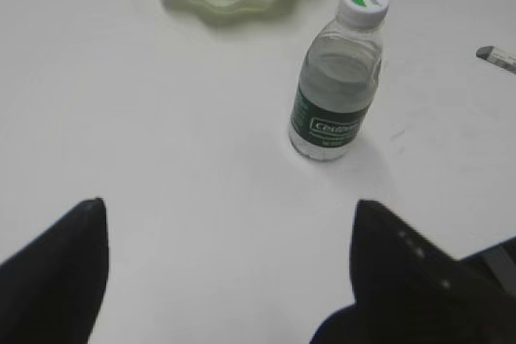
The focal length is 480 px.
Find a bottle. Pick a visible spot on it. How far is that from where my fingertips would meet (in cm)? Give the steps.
Where the fingertips would meet: pixel (228, 247), depth ≈ 12.0 cm
Bottle: pixel (337, 84), depth ≈ 35.0 cm
Forward = object depth - fingertip depth = 35.0 - 12.0 = 23.0 cm
Right of the fingertips ≈ 8.5 cm
Down from the fingertips ≈ -5.1 cm
Total distance = sqrt(forward^2 + right^2 + down^2) = sqrt(23.0^2 + 8.5^2 + (-5.1)^2) = 25.0 cm
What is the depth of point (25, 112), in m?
0.457
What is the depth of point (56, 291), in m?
0.088
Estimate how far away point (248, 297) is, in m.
0.359
